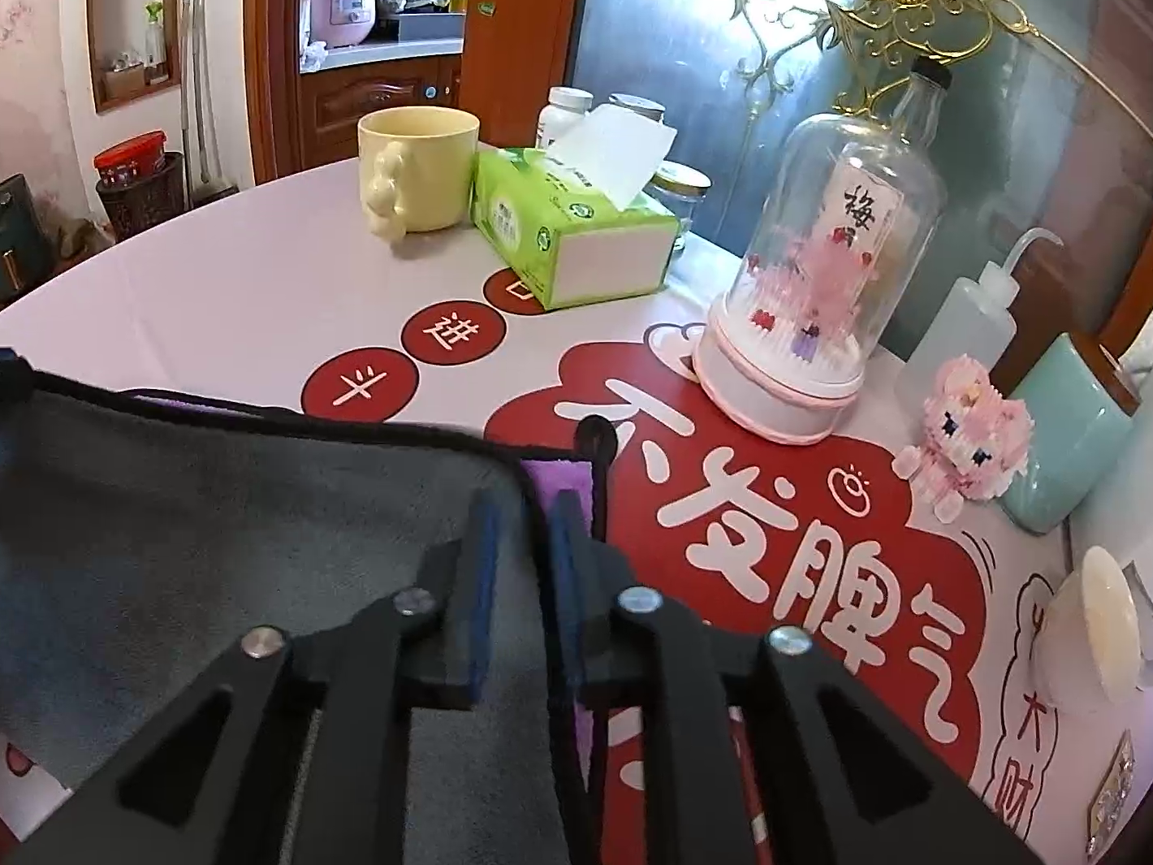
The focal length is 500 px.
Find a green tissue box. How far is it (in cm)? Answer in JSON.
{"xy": [554, 227], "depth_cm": 27.9}
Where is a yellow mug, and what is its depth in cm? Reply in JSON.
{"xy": [414, 151], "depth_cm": 31.2}
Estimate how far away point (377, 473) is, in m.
0.202
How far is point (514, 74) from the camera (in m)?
0.510
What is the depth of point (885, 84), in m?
0.272
